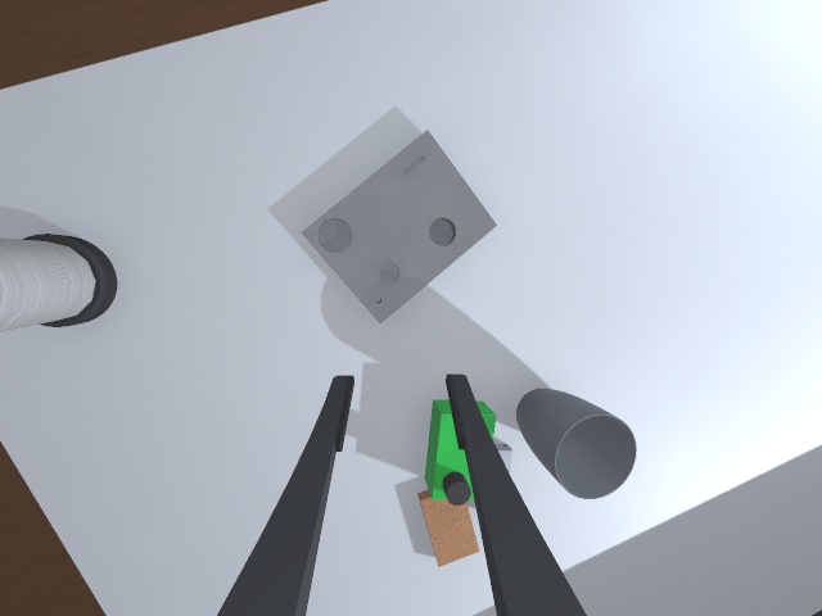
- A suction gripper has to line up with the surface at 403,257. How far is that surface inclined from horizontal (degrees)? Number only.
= 0
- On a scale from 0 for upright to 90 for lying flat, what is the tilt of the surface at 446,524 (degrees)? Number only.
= 90
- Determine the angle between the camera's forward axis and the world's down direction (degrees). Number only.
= 11
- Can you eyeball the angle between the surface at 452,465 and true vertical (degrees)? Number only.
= 89
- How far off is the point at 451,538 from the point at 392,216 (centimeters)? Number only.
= 40
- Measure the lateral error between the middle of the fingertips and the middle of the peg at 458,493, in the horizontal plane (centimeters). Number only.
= 22
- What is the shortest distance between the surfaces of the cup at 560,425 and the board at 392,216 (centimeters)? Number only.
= 19
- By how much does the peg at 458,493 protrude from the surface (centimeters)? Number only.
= 2
